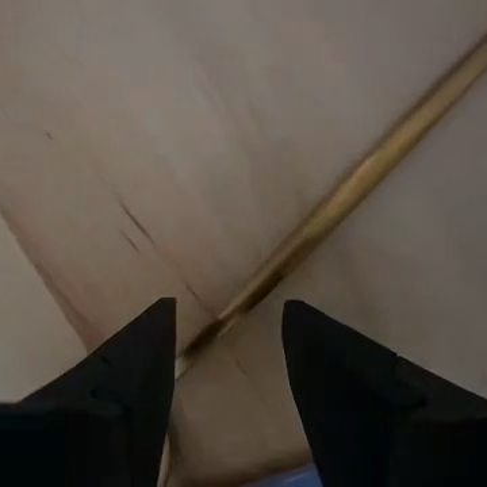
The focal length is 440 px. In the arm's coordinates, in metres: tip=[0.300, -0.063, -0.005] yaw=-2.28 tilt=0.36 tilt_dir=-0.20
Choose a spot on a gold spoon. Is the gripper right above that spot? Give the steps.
Gold spoon: at (372, 161)
Going straight down, the gripper lands at: (239, 321)
Offset right in the image ~ 0.032 m
Offset up in the image ~ 0.039 m
Image right, in the arm's axes = (cos(yaw), sin(yaw)) = (cos(-2.28), sin(-2.28)) = (-0.651, -0.759)
Image up, in the arm's axes = (-sin(yaw), cos(yaw)) = (0.759, -0.651)
Move = offset right * image right + offset up * image up = 0.032 * (-0.651, -0.759) + 0.039 * (0.759, -0.651) = (0.009, -0.050) m
Goal = tip + move = (0.300, -0.063) + (0.009, -0.050) = (0.309, -0.113) m
Distance to move = sqrt(0.009**2 + (-0.050)**2) = 0.051 m
Lined up (within 0.02 m)? 0.051 >= 0.02, so no
